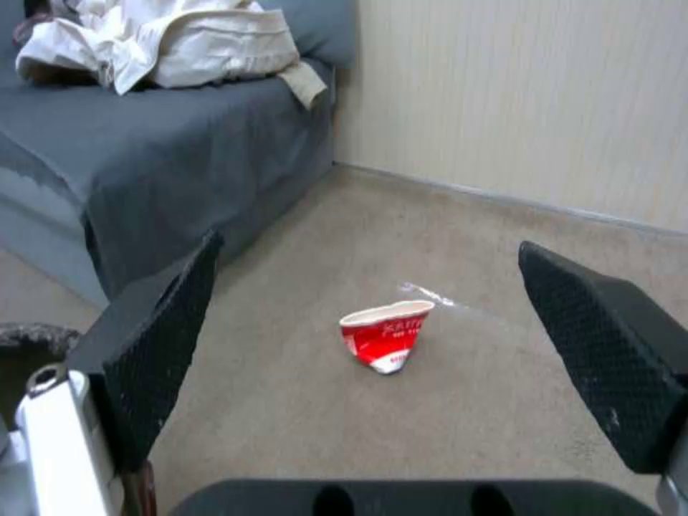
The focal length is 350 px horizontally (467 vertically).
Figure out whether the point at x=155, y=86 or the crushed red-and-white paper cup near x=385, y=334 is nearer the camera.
That's the crushed red-and-white paper cup near x=385, y=334.
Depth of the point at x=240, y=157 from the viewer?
Estimated at 752 millimeters.
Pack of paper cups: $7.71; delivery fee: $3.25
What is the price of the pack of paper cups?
$7.71
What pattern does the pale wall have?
The wall has faint vertical stripes.
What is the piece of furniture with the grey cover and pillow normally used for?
Sleeping or resting
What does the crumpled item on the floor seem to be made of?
It seems to be made of paper.
